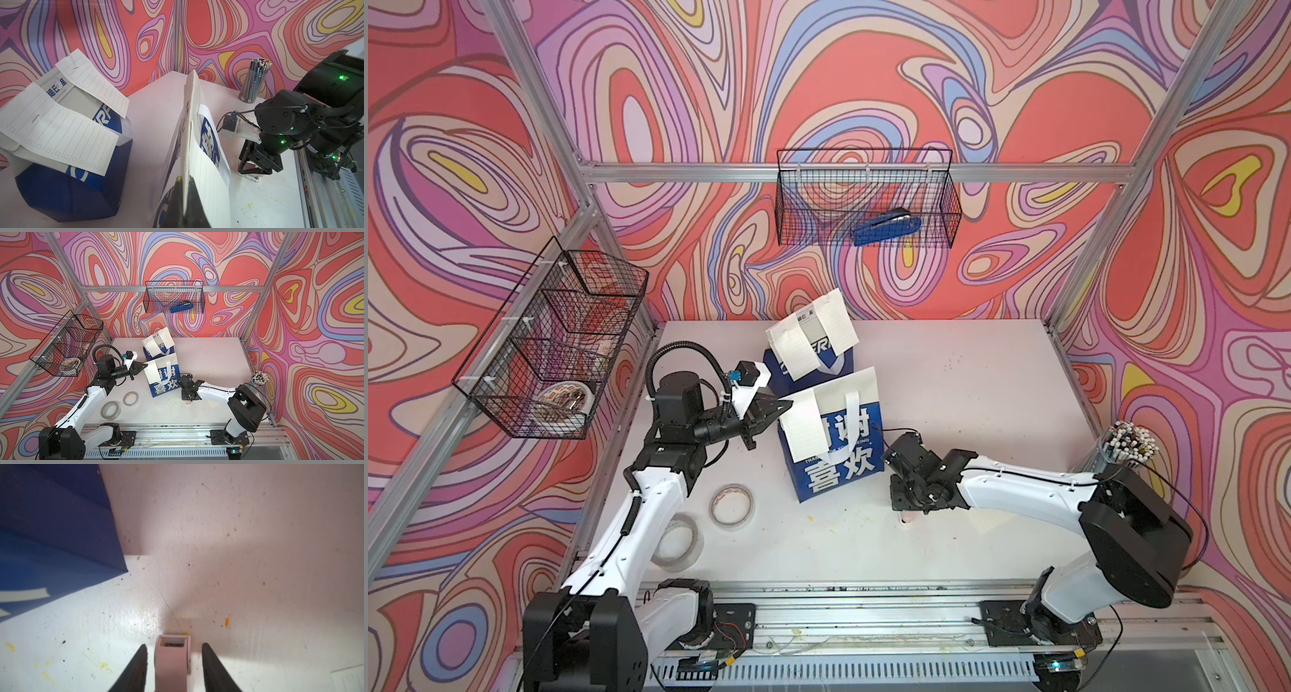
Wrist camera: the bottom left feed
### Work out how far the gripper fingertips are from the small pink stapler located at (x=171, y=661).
Close to 0.4 in.

